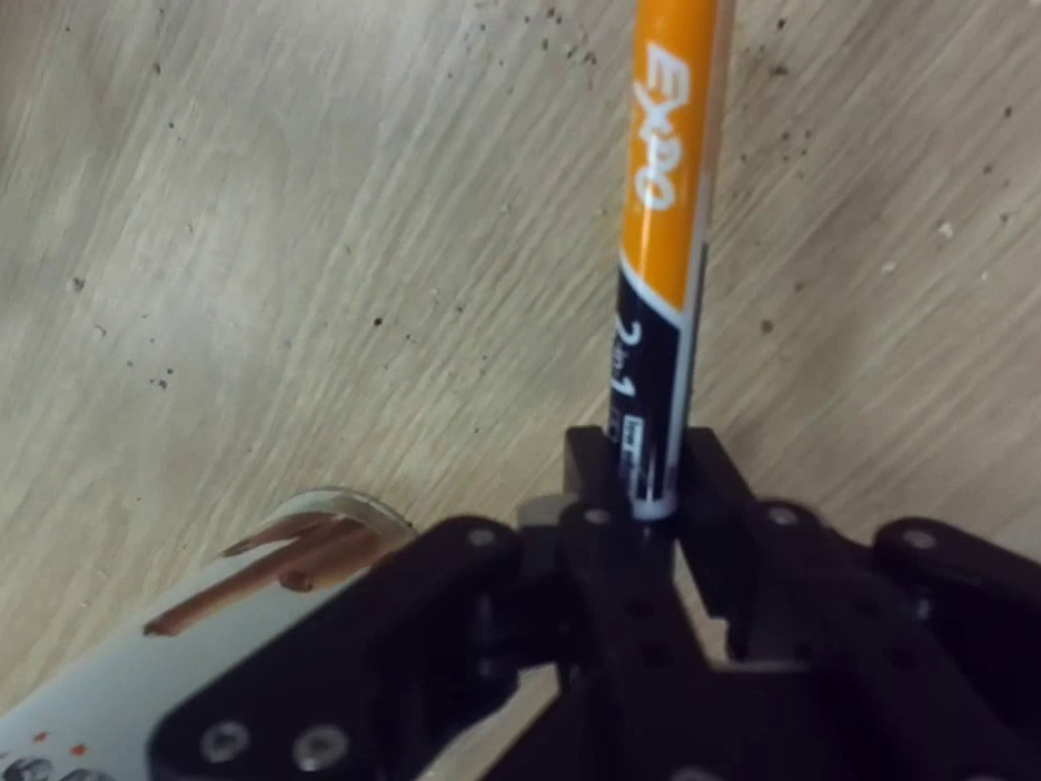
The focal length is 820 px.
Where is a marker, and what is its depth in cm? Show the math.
Position in the image: (674, 147)
Edge pixels: (620, 244), (705, 253)
Size in pixels = sqrt((705 - 620)^2 + (253 - 244)^2) = 85 px
Real size: about 1.4 cm
Depth = focal length * real size / size in pixels = 820 * 1.4 / 85 = 13.5 cm
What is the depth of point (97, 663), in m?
0.188
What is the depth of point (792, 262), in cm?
19.5
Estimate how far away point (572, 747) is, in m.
0.085
